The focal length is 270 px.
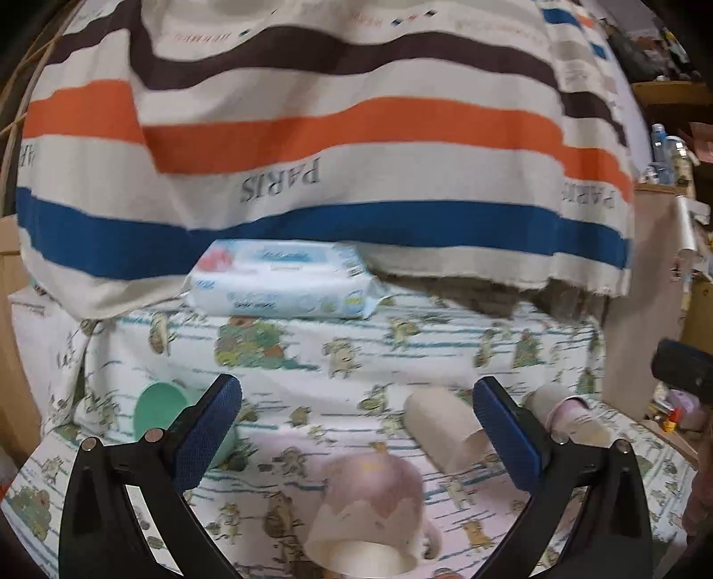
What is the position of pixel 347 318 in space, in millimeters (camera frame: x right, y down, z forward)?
(-8, 22, 294)

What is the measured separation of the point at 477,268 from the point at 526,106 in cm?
25.8

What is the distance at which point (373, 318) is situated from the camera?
0.317m

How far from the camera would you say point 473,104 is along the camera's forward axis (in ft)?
0.910

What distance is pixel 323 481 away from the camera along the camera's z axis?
23.9 cm

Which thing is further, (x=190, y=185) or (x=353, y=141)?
(x=353, y=141)

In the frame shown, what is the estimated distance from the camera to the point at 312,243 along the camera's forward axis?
34.4 cm

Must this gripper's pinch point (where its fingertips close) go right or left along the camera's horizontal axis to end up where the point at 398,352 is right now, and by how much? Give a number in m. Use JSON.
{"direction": "right", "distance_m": 0.050}

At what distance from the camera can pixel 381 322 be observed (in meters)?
0.310

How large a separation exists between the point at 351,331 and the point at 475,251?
209 millimetres

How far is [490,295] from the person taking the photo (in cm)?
47.7

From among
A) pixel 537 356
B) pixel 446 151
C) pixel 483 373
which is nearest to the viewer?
pixel 446 151

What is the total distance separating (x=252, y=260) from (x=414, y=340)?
0.203 metres

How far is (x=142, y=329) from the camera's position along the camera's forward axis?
227mm

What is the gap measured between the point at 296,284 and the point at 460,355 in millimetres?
223

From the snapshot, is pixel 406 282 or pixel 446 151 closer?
pixel 446 151

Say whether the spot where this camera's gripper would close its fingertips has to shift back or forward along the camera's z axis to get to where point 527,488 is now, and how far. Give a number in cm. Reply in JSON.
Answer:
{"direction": "back", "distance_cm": 7.7}

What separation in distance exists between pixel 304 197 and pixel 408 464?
31.6cm

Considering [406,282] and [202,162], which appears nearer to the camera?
[202,162]

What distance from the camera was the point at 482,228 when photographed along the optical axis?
339 mm

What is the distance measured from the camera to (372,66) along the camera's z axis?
0.278 meters

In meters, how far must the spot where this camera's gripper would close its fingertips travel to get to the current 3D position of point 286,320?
0.162

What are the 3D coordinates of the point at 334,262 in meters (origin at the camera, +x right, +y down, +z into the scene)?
(-0.022, -0.039, 0.304)

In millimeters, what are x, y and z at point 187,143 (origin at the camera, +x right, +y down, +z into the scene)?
(-186, -172, 228)

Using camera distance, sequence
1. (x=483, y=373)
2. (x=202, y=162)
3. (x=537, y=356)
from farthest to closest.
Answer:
(x=537, y=356)
(x=483, y=373)
(x=202, y=162)

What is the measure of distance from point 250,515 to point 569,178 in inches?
25.65

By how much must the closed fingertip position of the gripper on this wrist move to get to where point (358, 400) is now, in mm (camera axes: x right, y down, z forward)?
(4, 90, 185)
